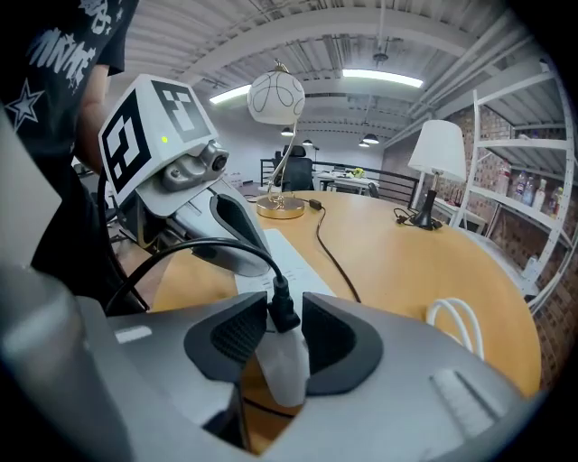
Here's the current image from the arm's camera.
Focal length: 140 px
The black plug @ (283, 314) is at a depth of 10 centimetres.
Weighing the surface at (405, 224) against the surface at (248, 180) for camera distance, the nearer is the surface at (405, 224).
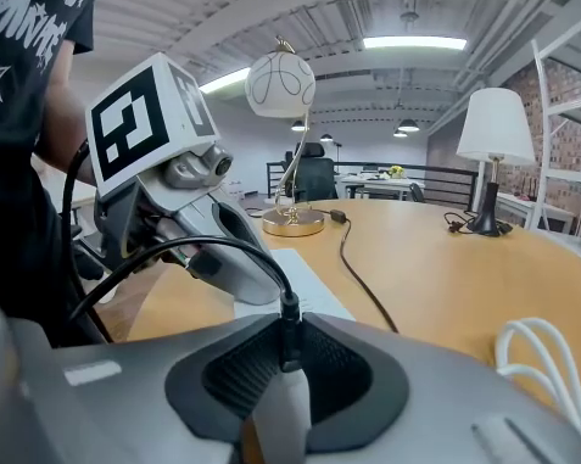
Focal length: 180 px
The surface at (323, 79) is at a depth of 281 centimetres.
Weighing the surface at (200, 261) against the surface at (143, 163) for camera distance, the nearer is the surface at (143, 163).
